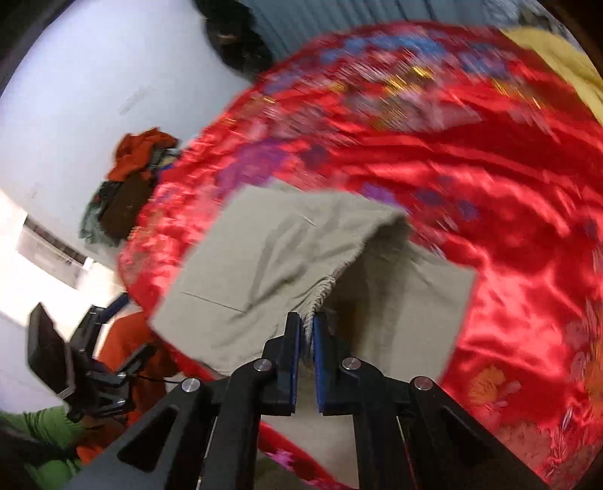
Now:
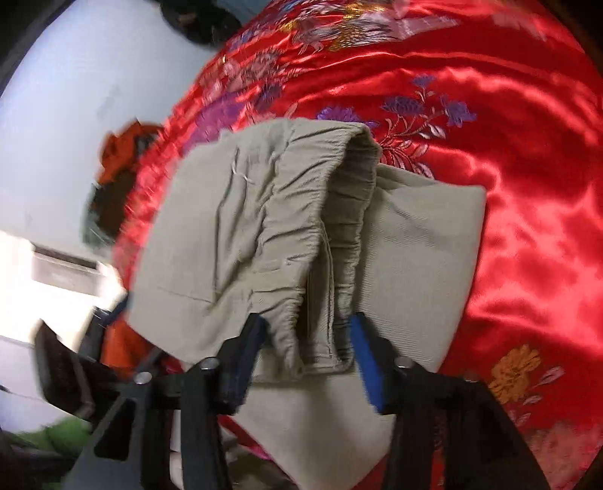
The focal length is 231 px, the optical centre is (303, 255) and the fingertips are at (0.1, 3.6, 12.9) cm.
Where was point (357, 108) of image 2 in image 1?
[395, 192]
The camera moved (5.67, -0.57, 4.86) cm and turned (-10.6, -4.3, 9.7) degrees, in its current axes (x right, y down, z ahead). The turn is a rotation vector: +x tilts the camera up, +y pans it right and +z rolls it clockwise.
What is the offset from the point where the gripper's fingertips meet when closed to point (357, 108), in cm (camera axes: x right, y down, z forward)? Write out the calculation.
Same point in image 1: (395, 192)
Lens distortion: noticeable, but triangulation still works here
With the camera's turn undone = (395, 192) rotated by (10.6, 4.3, -9.7) degrees = (407, 122)
Disparity in x = 407 − 357 = 50 px
Pixels from centre = 407 − 303 = 104 px
Depth = (focal length × move right − pixels from centre × move ahead) ÷ disparity = (231 × 5.67 − 104 × 4.86) ÷ 50 = (1309.77 − 505.44) ÷ 50 = 804.33 ÷ 50 = 16.1 cm
Right of the camera ≈ 4.5 cm
Down from the camera ≈ -12.3 cm
Offset = (right, down, depth) − fingertips = (4.5, -12.3, 16.1) − (0.1, 3.6, 12.9) = (4.4, -15.9, 3.2) cm
Between the fingers? no
